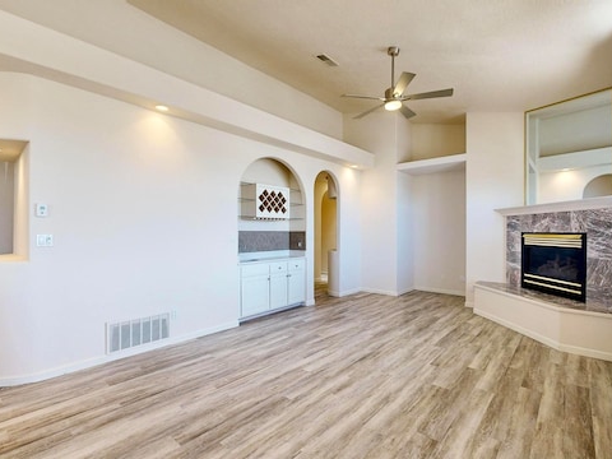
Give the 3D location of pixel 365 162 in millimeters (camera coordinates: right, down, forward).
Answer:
(1203, -1342, 6897)

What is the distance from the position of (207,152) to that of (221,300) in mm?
1953

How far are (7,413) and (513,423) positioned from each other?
12.1ft

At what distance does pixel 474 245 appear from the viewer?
19.9ft

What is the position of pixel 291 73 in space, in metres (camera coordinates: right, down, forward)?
(-0.22, -2.43, 5.39)

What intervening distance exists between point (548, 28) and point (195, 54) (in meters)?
4.04

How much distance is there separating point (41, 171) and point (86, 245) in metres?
0.77

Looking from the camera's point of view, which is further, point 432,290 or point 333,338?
point 432,290

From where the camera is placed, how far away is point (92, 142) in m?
3.52

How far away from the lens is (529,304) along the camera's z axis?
14.3 ft

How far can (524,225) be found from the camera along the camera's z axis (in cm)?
536

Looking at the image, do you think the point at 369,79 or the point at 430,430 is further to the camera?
the point at 369,79

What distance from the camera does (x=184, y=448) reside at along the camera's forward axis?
220cm

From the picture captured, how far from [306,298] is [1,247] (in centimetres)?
448

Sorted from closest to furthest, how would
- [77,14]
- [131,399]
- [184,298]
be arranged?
[131,399] < [77,14] < [184,298]

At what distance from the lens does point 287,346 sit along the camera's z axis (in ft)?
13.2

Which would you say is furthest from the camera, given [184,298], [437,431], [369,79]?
[369,79]

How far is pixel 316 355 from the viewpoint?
12.3 feet

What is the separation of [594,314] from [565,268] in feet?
3.40

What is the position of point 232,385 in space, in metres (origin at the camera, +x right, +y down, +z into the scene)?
(-0.64, 1.37, 3.05)

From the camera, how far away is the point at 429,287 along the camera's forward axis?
743 centimetres

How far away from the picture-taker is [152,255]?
13.1 ft
